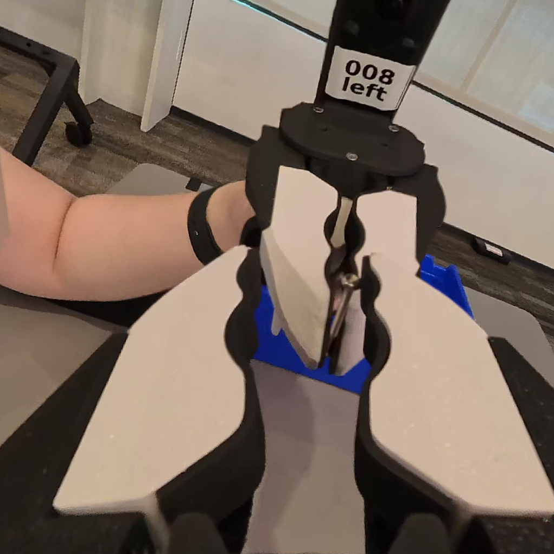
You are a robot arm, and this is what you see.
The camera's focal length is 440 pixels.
Input: Estimate how far from the lens the surface at (297, 522) is.
Output: 0.352 m
Input: Check which of the surface at (447, 138) and the surface at (188, 327) is farther from the camera.
Output: The surface at (447, 138)
Input: Can you tell how far the surface at (380, 173) is from the camera?
Output: 0.201 m
Input: How much distance separates the camera from the surface at (267, 306)?
Output: 0.422 m
Input: depth from camera for the surface at (194, 158)
Output: 2.546 m
Input: Looking at this photo, what's the depth of the surface at (240, 26)?
Output: 2.595 m
